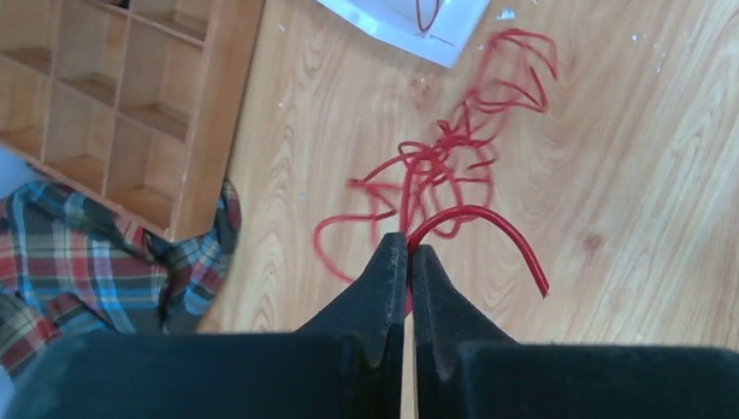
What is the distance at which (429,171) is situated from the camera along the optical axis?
407 millimetres

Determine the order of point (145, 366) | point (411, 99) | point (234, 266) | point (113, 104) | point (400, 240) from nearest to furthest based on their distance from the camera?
point (145, 366) < point (400, 240) < point (411, 99) < point (113, 104) < point (234, 266)

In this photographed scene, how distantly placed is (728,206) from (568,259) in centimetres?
11.0

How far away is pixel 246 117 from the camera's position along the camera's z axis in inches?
18.77

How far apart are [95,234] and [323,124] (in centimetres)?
26.8

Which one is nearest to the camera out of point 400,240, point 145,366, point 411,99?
point 145,366

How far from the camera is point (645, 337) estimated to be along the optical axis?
0.360 metres

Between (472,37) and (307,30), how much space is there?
141mm

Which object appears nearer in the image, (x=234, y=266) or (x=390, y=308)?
(x=390, y=308)

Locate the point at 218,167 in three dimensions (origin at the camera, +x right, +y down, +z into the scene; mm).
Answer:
(-134, -38, 476)

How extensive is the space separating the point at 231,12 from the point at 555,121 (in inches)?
10.30

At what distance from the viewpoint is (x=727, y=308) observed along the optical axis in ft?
1.086

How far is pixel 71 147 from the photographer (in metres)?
0.535

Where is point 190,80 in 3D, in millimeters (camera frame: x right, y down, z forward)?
(-161, -118, 479)

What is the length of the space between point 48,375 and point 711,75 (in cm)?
36.8

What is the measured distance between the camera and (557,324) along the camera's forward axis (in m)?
0.389

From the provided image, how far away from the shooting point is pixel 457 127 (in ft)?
1.272

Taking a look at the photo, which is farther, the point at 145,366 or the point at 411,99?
the point at 411,99

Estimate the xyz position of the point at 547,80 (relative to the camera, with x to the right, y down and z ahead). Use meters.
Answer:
(0.124, -0.090, 0.350)

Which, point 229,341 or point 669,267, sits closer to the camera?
point 229,341

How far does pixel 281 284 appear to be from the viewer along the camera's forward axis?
1.659ft

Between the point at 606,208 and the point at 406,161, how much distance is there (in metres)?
0.154

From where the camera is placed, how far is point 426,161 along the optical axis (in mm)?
406
